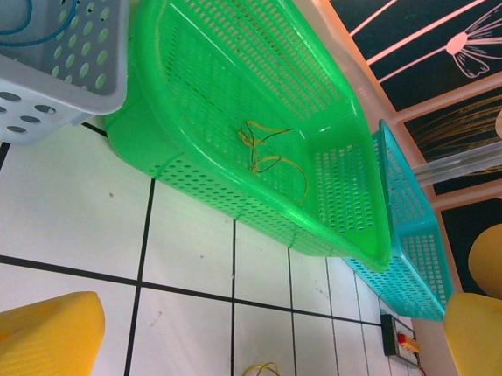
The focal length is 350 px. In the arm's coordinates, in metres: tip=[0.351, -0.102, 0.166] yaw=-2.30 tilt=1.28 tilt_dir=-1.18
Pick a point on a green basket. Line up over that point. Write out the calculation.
Green basket: at (227, 59)
Spot straight below the gripper: (8, 352)
Error right in the image ≈ 0.106 m
Error up in the image ≈ 0.325 m
Image right, in the arm's axes = (cos(yaw), sin(yaw)) = (cos(-2.30), sin(-2.30)) = (-0.666, -0.746)
Image up, in the arm's axes = (-sin(yaw), cos(yaw)) = (0.746, -0.666)
Move = error right * image right + error up * image up = 0.106 * (-0.666, -0.746) + 0.325 * (0.746, -0.666) = (0.172, -0.296) m
Goal = tip + move = (0.351, -0.102) + (0.172, -0.296) = (0.523, -0.398) m
Length of the move = sqrt(0.172^2 + (-0.296)^2) = 0.342 m
Lined up already (within 0.02 m)? 0.342 >= 0.02, so no
